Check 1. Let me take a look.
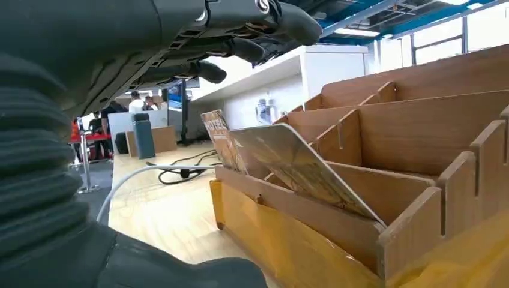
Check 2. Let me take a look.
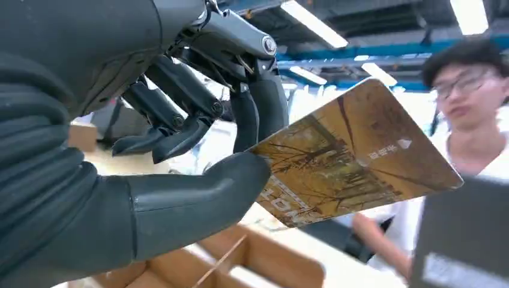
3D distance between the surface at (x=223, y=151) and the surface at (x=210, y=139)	99 millimetres
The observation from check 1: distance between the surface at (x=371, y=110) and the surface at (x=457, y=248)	113 millimetres
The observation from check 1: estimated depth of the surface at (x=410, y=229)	86 millimetres
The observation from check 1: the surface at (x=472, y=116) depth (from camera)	140 millimetres
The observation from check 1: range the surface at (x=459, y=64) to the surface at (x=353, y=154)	95 millimetres
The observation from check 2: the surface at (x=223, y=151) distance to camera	836 millimetres
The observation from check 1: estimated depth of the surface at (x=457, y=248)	102 millimetres
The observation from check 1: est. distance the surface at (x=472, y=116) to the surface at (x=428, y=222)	88 millimetres
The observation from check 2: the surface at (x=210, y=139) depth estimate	905 millimetres
